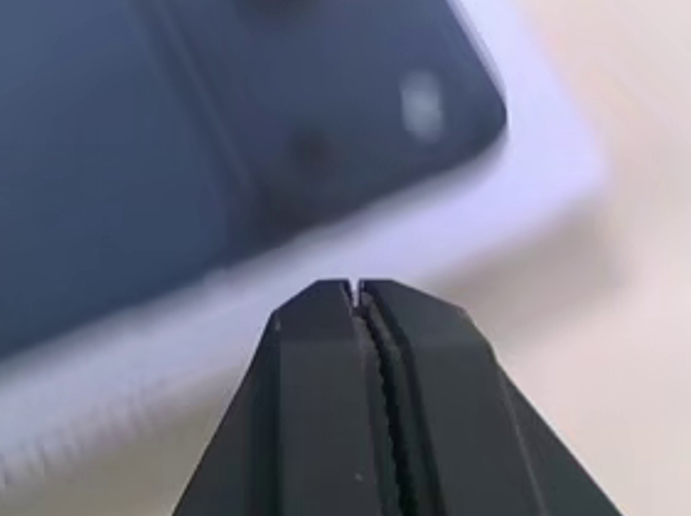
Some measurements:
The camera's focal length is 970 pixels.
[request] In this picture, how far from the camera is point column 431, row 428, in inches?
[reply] 3in
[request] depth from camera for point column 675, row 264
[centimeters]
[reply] 17cm
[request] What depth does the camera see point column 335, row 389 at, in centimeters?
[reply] 7cm
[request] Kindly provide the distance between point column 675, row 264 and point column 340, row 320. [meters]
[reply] 0.10m
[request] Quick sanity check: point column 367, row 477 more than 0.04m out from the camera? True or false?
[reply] true
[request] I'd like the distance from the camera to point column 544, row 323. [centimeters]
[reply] 16cm
